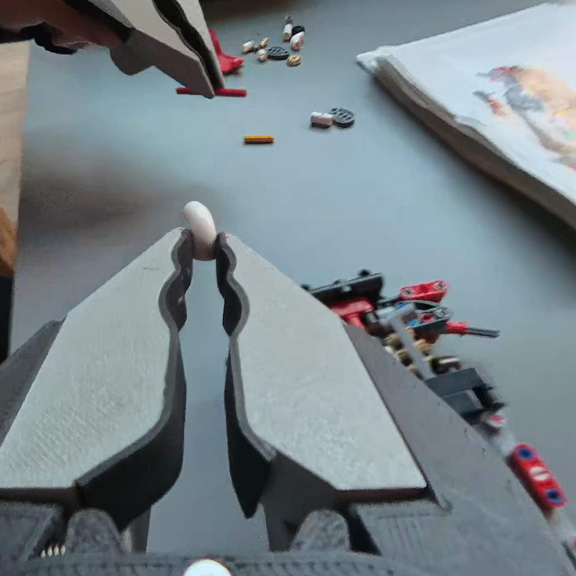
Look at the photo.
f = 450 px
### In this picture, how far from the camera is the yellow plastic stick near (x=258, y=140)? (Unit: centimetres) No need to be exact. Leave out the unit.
35

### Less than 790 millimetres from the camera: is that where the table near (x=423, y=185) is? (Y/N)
Y

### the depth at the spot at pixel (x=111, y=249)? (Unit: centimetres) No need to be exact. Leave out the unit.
29

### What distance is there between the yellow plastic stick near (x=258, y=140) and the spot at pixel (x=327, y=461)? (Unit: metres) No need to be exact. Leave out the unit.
0.31

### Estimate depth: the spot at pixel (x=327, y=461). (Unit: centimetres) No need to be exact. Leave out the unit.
7

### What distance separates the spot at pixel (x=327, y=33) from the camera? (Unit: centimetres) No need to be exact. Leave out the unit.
45

